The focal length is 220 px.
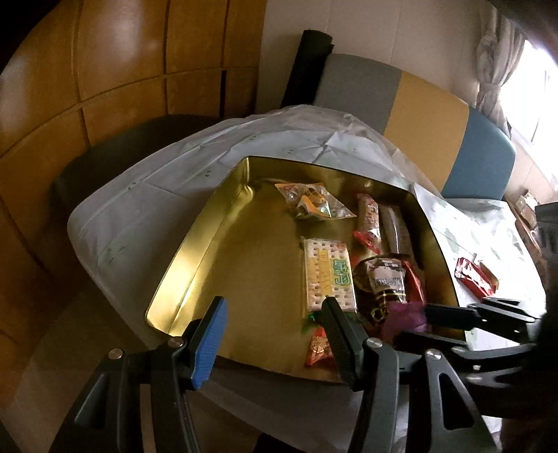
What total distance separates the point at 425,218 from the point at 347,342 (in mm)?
258

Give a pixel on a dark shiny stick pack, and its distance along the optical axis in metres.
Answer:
(396, 228), 0.267 metres

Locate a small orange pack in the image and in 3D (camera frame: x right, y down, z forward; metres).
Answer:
(319, 348), at (0.039, 0.091, 0.165)

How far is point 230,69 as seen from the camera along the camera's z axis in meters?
0.894

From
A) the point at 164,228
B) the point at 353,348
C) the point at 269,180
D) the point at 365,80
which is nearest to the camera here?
the point at 353,348

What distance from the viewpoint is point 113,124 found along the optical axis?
52.4cm

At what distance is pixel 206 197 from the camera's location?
1.018 ft

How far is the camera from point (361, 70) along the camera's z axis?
71.3cm

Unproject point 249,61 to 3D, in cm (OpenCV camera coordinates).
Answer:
(-15.3, -113.9, 97.7)

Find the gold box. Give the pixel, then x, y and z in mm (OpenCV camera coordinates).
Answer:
(195,251), at (-80, 8, 207)

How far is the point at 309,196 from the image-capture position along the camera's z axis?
10.53 inches

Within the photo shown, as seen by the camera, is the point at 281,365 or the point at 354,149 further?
the point at 354,149

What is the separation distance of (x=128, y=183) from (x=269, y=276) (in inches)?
12.67

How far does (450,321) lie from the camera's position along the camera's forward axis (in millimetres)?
120

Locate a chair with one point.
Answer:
(429, 115)

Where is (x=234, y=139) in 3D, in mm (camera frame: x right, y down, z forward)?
(-94, -247, 464)

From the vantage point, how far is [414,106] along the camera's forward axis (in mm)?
673

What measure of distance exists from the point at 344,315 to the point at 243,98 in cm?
143.7

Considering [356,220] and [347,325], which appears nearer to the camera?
[347,325]

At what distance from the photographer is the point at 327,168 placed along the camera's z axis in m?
0.303

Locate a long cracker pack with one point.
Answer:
(328, 275)

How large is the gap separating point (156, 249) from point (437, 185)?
3.692ft

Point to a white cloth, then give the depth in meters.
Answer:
[167, 174], 0.348 meters
